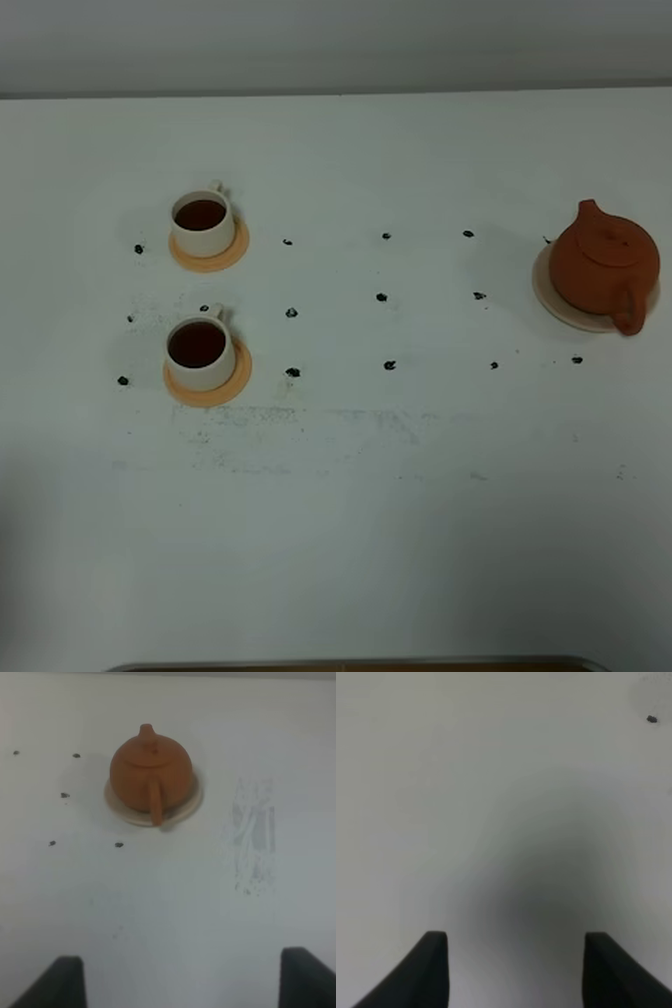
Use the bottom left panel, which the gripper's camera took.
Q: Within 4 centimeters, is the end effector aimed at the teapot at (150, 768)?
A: Yes.
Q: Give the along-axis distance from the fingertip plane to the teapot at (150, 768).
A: Approx. 35.1 centimeters.
